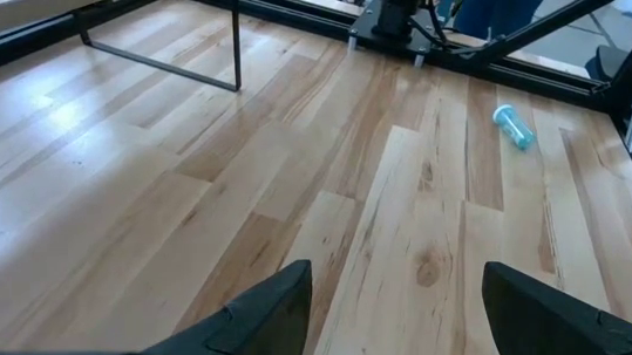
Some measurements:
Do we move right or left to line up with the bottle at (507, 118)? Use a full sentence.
The side of the gripper that the bottle at (507, 118) is on is the right.
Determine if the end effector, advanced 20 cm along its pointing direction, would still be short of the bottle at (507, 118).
yes
